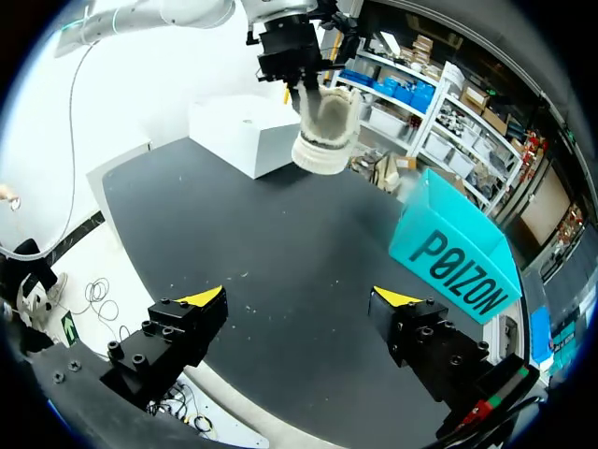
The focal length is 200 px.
### How far does the camera sit from the spot at (246, 166)?
approx. 19.7 in

### What is the depth value of the spot at (300, 348)?
approx. 9.9 in

### If I'm looking through this camera, how far away is the spot at (456, 287)?
approx. 13.3 in

### What depth would a depth sensor at the camera report for the spot at (444, 283)?
approx. 14.1 in

### Judging by depth only, is the spot at (274, 156) nearer to the viewer than the spot at (153, 89)?
yes

### Can you tell how far the spot at (219, 75) is from the camera?
approx. 46.6 in

### what's the real distance the spot at (456, 287) to the spot at (246, 166)
approx. 24.5 in

